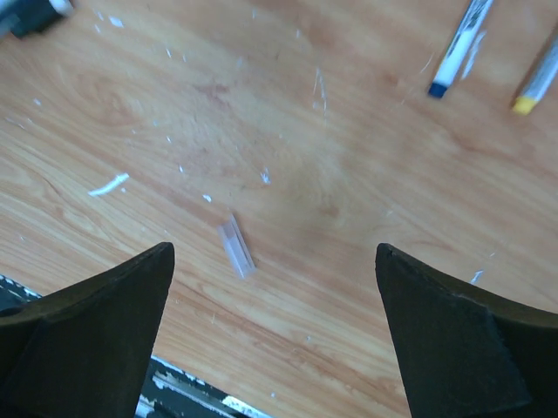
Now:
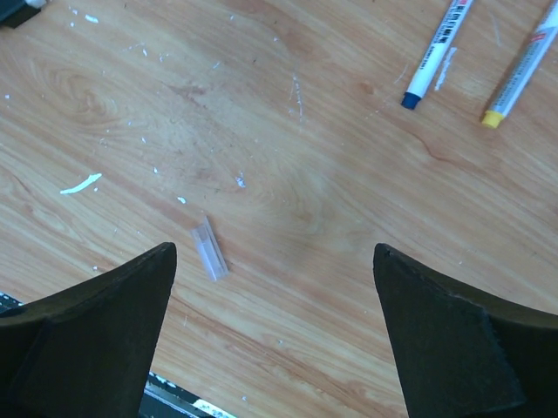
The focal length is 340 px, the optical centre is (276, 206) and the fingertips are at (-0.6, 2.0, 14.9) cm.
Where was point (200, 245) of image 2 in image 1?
[227, 243]
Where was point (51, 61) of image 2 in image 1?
[77, 65]
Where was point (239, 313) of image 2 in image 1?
[267, 310]
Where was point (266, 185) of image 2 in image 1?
[291, 180]
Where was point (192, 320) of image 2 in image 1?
[220, 317]
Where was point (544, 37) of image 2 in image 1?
out of view
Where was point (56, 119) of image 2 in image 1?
[83, 122]
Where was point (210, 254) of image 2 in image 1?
[237, 251]
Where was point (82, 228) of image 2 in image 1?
[111, 228]
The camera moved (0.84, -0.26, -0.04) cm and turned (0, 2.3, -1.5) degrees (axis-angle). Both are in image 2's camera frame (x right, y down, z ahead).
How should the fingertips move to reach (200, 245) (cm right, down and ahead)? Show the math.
Match in image 1: (227, 243)
Lens distortion: small
Without the rotation = (227, 243) rotated by (0, -2.3, 1.5) degrees = (212, 242)
Parallax in x = 212 - 200 = 12 px
Pixels from centre = 212 - 276 = -64 px
Depth = (focal length * move right - pixels from centre * move ahead) / parallax = (340 * 0.84 - (-64) * (-0.04)) / 12 = (285.6 - 2.56) / 12 = 283.04 / 12 = 23.6 cm
Right of the camera = (x - centre x) * depth / focal length = (200 - 276) * 23.6 / 340 = -5.3 cm
Down from the camera = (y - centre y) * depth / focal length = (245 - 206) * 23.6 / 340 = 2.7 cm
Offset = (right, down, depth) - fingertips = (-5.3, 2.7, 23.6) - (-0.6, 2.0, 14.9) = (-4.7, 0.7, 8.7) cm
Between the fingers? no
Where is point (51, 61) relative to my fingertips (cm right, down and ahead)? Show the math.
Match in image 1: (77, 65)
Lens distortion: small, but the parallax is too slight for a reliable depth
Depth: about 21.6 cm
Right of the camera: about -14.5 cm
Down from the camera: about -9.4 cm
Offset = (right, down, depth) - fingertips = (-14.5, -9.4, 21.6) - (-0.6, 2.0, 14.9) = (-13.9, -11.4, 6.7) cm
Between the fingers? no
